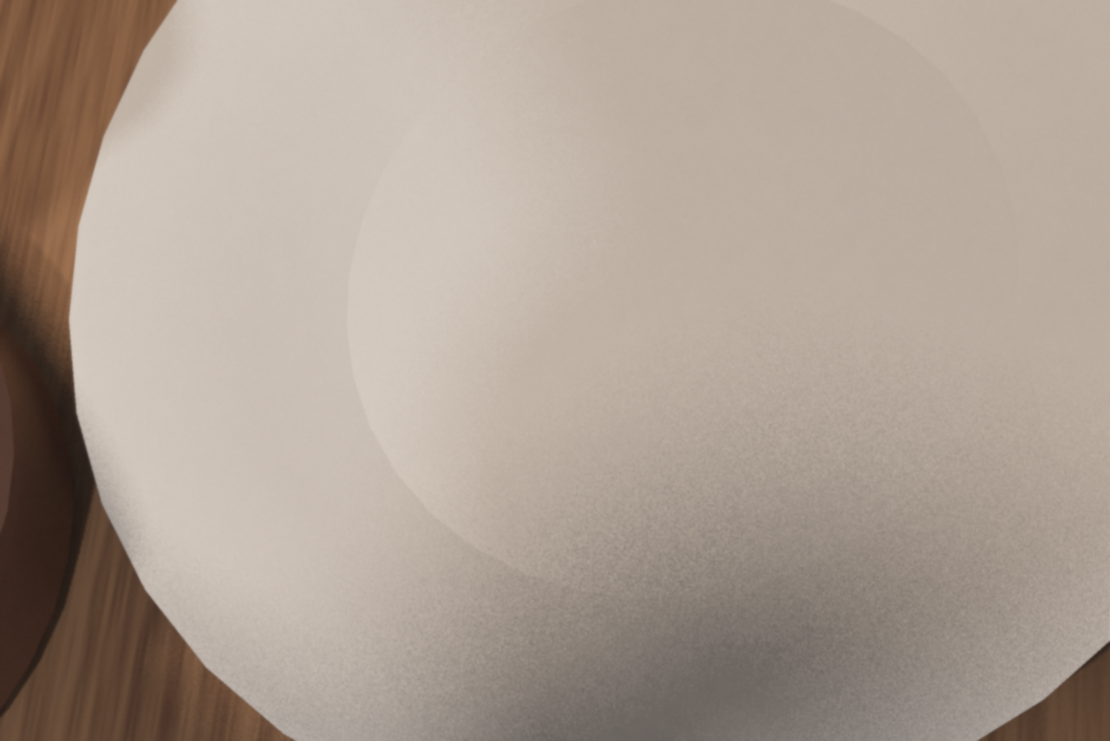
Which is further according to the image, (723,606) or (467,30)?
(467,30)

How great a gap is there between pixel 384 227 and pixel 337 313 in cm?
1.9

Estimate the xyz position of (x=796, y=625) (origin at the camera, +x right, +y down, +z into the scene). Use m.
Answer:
(0.041, 0.043, 0.427)

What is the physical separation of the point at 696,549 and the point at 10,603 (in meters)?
0.12

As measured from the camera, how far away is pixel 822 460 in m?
0.44

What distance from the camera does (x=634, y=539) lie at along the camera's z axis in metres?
0.44

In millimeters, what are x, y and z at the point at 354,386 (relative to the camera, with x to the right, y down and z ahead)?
(-37, 3, 468)

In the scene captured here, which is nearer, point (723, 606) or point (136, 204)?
point (723, 606)

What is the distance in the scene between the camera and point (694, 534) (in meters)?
0.44

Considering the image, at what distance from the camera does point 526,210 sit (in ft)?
1.56

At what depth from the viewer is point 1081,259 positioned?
1.448ft

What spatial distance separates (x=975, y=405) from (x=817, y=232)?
4.5 centimetres

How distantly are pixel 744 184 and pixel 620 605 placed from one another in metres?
0.08

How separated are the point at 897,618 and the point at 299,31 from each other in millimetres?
165

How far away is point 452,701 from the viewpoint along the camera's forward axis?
0.43 m

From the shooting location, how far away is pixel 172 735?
45.3 cm

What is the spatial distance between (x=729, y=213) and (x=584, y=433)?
0.05 meters

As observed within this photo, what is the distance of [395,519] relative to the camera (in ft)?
1.49

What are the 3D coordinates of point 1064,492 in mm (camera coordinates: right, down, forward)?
(85, 20, 420)

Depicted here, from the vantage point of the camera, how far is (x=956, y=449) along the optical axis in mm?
437
